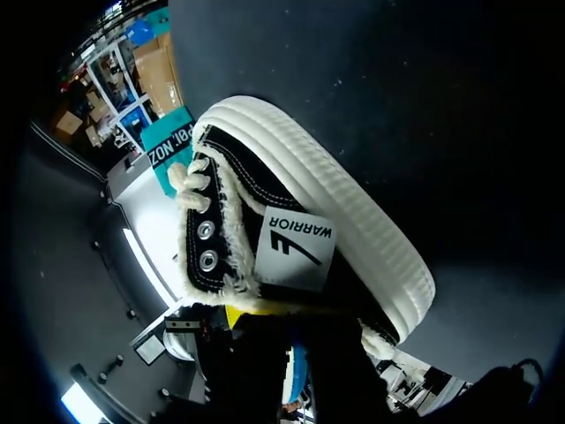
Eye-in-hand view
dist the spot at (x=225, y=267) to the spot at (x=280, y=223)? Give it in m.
0.035
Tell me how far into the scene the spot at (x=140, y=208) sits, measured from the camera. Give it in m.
2.479
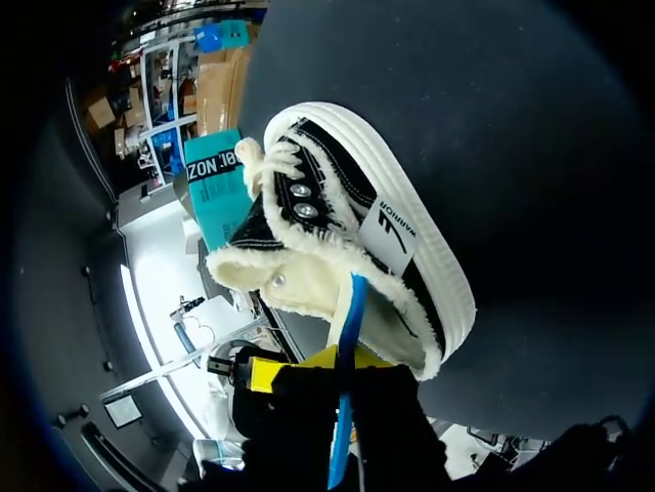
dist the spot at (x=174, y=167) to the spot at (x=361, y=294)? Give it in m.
3.256
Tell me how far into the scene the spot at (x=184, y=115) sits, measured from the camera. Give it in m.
1.407
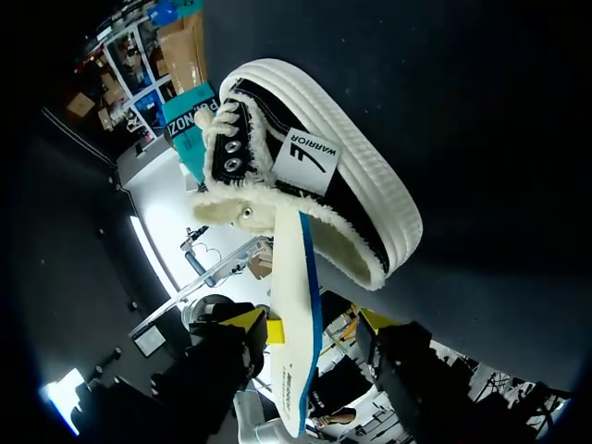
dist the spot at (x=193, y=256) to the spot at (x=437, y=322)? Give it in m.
1.833
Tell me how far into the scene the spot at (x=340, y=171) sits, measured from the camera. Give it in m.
0.115
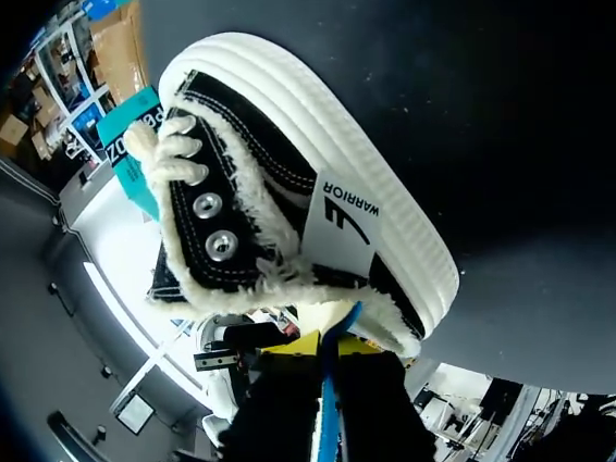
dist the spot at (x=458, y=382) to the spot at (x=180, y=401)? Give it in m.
3.829
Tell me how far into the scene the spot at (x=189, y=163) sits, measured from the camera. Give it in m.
0.084
